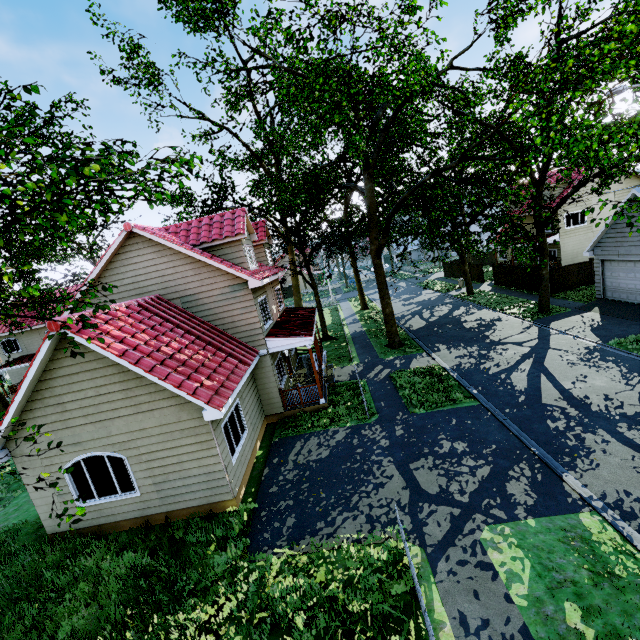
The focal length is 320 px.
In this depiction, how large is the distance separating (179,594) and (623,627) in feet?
27.6

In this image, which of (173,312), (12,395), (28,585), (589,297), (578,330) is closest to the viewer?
(28,585)

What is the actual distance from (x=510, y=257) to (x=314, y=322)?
33.6m

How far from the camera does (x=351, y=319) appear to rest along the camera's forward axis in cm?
3222

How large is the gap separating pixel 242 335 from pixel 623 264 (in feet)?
70.1

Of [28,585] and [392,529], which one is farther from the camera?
[28,585]

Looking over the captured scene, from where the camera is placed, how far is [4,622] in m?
7.52

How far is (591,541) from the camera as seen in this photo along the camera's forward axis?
6660 millimetres

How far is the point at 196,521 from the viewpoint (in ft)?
29.9

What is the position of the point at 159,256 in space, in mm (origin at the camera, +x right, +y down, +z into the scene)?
(-6556, -2594, 13070)

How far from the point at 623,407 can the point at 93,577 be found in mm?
16356

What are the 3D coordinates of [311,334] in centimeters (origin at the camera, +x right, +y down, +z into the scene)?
(-38, 64, 1417)

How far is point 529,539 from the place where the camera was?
6926mm

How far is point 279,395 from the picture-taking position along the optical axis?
1426 cm

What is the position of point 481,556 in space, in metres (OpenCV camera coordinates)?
(3.41, 5.00, 6.76)

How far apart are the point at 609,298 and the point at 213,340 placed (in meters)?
23.1

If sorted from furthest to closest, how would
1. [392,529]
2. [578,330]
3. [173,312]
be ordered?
[578,330] → [173,312] → [392,529]

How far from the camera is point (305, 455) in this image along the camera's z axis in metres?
11.4

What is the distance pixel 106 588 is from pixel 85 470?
320cm

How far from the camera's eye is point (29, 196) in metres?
5.06

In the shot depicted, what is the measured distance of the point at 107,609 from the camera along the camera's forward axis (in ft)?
23.7

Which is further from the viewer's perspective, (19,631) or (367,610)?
(19,631)

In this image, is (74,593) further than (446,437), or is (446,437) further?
(446,437)
